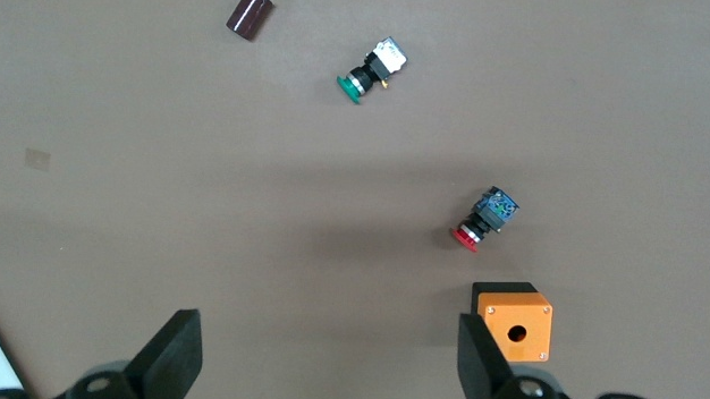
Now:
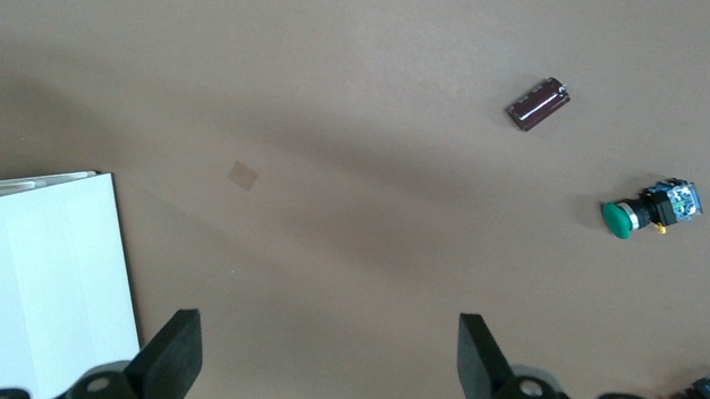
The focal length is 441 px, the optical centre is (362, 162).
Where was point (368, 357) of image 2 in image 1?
[205, 283]
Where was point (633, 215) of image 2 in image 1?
[354, 80]
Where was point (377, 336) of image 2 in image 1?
[204, 261]
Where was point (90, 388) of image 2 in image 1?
on the gripper
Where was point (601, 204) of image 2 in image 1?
[339, 82]
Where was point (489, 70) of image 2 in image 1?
out of view
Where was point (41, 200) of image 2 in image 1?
out of view
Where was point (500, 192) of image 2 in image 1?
[254, 99]
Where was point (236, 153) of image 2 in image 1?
[24, 141]
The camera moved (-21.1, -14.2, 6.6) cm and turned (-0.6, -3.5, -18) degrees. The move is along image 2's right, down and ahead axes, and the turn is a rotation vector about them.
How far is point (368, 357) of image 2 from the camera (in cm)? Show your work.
In image 1: (205, 283)
Lens distortion: small
With the camera's turn undone = (205, 283) rotated by (0.6, 3.5, 18) degrees = (207, 227)
Shift in x = 207 - 368 = -161 px
Pixels from centre = 207 - 362 = -155 px
Depth = (focal length * move right - pixels from centre * move ahead) / shift = (441 * (-21.1) - (-155) * 6.6) / (-161) = (-9305.1 - (-1023)) / (-161) = -8282.1 / (-161) = 51.4 cm
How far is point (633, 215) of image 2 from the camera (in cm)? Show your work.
In image 1: (354, 80)
Lens distortion: small
With the camera's turn undone = (354, 80) rotated by (0.6, 3.5, 18) degrees = (407, 81)
Shift in x = 407 - 633 = -226 px
Pixels from centre = 407 - 362 = 45 px
Depth = (focal length * move right - pixels from centre * move ahead) / shift = (441 * (-21.1) - 45 * 6.6) / (-226) = (-9305.1 - 297) / (-226) = -9602.1 / (-226) = 42.5 cm
